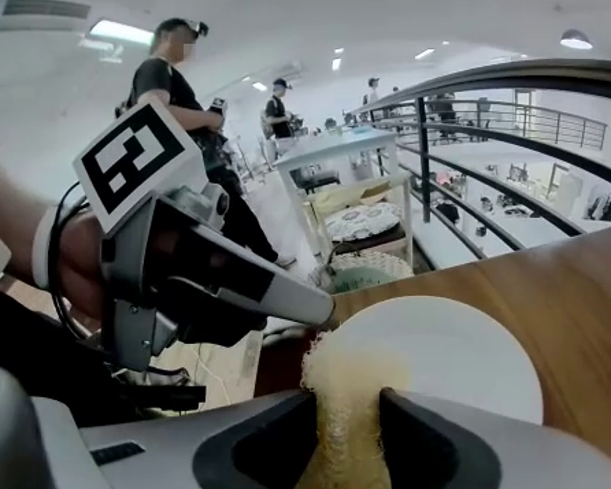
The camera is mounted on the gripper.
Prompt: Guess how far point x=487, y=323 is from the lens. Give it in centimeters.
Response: Roughly 11.4 centimeters from the viewpoint.

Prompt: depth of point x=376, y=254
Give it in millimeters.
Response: It's roughly 827 millimeters from the lens.

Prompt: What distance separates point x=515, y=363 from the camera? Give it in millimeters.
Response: About 81 millimeters.

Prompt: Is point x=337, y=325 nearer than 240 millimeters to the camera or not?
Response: yes

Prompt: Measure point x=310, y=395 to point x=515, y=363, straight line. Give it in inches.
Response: That's roughly 5.6 inches.

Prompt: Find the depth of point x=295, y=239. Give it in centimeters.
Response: Approximately 233.3 centimeters.

